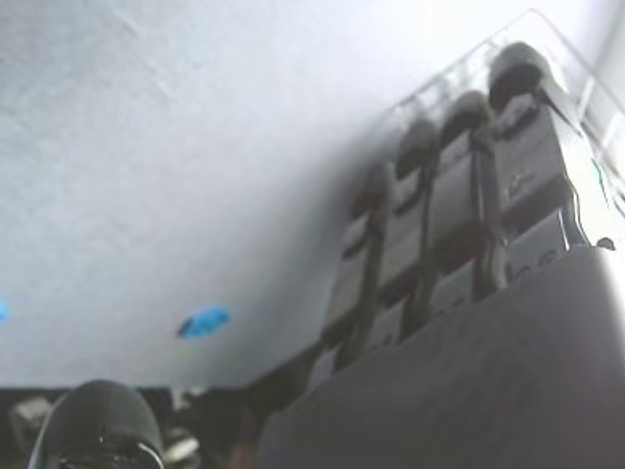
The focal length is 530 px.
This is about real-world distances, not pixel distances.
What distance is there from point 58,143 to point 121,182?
48mm

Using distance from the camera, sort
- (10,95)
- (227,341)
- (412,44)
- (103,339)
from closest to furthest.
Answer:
(10,95) → (412,44) → (103,339) → (227,341)

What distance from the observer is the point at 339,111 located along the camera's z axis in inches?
13.87

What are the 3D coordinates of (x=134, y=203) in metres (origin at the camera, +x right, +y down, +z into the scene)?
(-0.104, -0.018, 0.330)

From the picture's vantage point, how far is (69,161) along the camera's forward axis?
275 mm

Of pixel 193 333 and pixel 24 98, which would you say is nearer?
pixel 24 98

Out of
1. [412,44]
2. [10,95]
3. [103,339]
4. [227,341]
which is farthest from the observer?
[227,341]

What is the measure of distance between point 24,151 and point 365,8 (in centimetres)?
17.9

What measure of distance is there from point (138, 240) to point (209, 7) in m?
0.178

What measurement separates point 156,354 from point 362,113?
1.138 feet

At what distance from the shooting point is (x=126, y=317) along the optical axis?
0.455m

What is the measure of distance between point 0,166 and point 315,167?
20.2cm

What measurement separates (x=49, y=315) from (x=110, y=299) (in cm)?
4.1

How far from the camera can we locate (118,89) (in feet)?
0.822

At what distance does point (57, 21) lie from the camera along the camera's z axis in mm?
211

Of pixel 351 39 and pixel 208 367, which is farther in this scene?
pixel 208 367

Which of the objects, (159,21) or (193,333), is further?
(193,333)

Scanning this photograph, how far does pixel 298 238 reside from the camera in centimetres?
49.4

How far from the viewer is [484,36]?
361mm

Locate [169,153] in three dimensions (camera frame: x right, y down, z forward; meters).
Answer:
(-0.078, -0.044, 0.306)

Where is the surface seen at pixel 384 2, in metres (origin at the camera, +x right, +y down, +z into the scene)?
(0.039, -0.124, 0.288)

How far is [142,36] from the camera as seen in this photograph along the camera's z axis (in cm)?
23.4

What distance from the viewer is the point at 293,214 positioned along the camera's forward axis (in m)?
0.446
